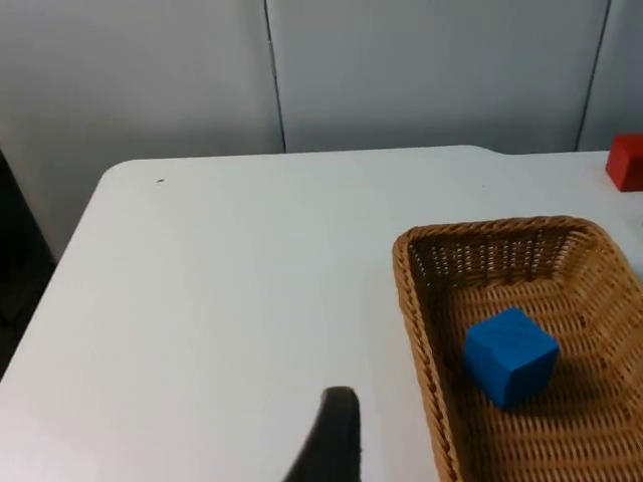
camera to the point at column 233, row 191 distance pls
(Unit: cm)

77.9 centimetres

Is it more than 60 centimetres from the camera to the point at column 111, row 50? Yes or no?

yes

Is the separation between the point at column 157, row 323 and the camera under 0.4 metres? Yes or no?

no

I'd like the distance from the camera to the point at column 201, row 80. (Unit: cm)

83.7 centimetres

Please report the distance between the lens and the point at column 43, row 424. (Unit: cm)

52.6 centimetres

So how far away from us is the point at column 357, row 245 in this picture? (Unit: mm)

679 millimetres

